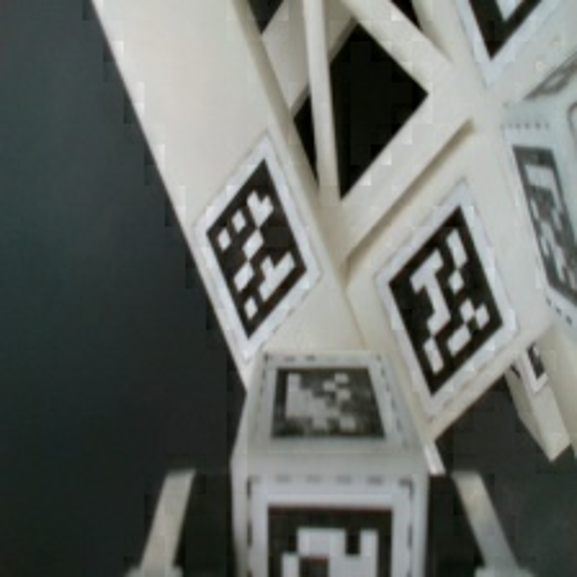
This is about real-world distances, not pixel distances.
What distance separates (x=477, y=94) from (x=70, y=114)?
200 mm

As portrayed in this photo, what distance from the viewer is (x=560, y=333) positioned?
9.5 cm

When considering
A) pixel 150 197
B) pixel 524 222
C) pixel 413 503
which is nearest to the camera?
pixel 413 503

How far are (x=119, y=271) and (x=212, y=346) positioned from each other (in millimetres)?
55

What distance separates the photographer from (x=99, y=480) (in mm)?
237

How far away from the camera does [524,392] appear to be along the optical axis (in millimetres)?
181

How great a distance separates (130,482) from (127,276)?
6.8 cm

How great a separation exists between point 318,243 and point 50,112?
7.05 inches

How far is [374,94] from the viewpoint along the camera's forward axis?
19.2 centimetres

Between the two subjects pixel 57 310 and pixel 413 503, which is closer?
pixel 413 503

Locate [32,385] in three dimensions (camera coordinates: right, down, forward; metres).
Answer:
(-0.151, 0.033, 0.236)

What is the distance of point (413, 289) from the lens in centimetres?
10.6

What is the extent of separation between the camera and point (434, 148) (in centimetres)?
10.9

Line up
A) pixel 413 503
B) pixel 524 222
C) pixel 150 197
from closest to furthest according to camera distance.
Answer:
1. pixel 413 503
2. pixel 524 222
3. pixel 150 197

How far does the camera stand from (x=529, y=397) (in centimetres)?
17.7

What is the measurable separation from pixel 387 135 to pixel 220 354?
10.7 cm

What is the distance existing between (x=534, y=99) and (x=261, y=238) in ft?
0.214

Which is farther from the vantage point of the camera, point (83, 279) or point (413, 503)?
point (83, 279)

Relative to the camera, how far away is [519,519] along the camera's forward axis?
8.01 inches

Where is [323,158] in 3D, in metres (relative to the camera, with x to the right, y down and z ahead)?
(0.009, -0.020, 0.114)

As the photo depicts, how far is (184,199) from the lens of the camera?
0.112 m

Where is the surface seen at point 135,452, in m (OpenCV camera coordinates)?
(-0.089, 0.054, 0.232)

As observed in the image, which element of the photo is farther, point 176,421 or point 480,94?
point 176,421
